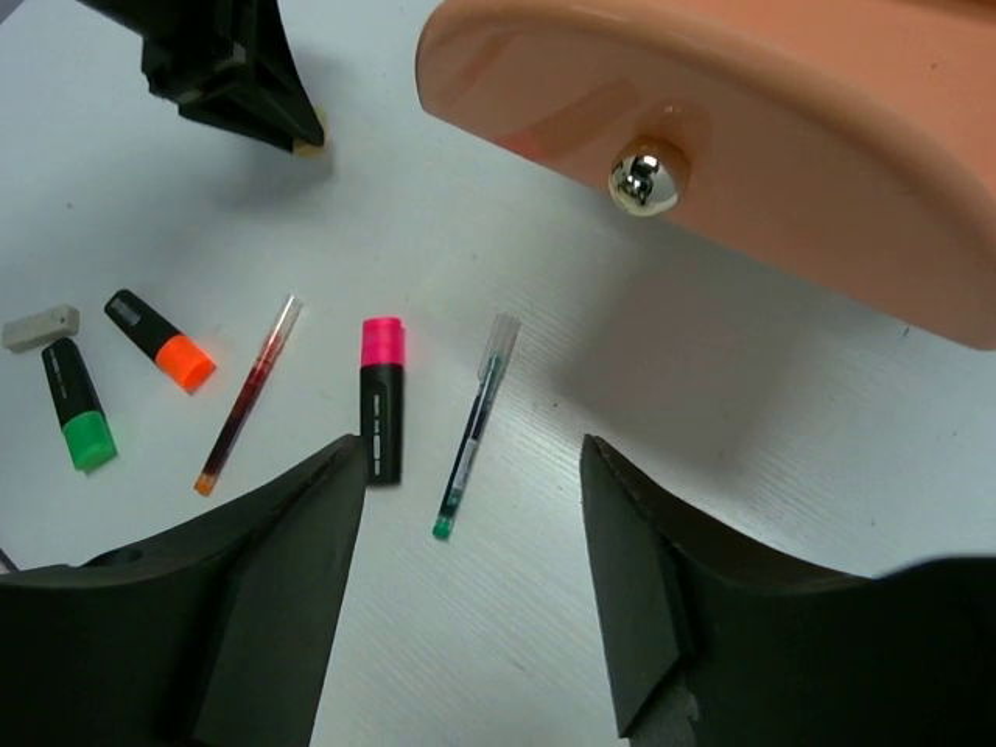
Width across the orange cap at (181, 358), please. No need to be exact. Tell me briefly.
=> The width of the orange cap at (181, 358) is 1in.
gripper aperture needed for the orange highlighter at (157, 338)? No need to be exact. Tell me briefly.
=> The orange highlighter at (157, 338) is roughly 1in across.
I'm about to grab the pink highlighter at (382, 357). How wide is it? No need to be exact. Tell me briefly.
=> For the pink highlighter at (382, 357), the width is 1in.
Can you estimate how long the pink highlighter at (382, 357) is? No need to be exact. Tell me briefly.
=> The actual length of the pink highlighter at (382, 357) is close to 4in.
What is the distance between the camera and the green highlighter at (73, 396)? No need to be exact. Tell me briefly.
=> From the viewpoint of this photo, the green highlighter at (73, 396) is 16in away.
